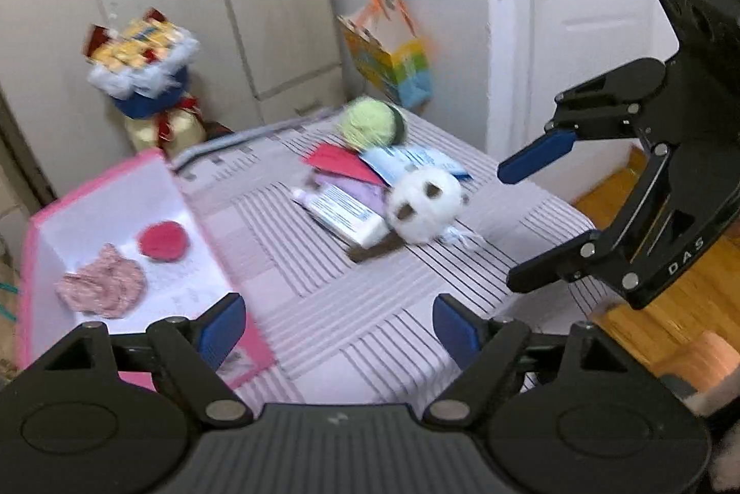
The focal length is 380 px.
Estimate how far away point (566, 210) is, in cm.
41.4
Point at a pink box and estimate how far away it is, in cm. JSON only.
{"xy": [139, 193], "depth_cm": 45.4}
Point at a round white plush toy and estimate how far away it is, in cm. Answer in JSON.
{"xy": [426, 200], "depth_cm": 37.3}
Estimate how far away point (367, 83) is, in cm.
124.7
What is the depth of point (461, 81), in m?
0.870
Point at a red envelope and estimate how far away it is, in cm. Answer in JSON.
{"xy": [332, 158], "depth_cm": 48.6}
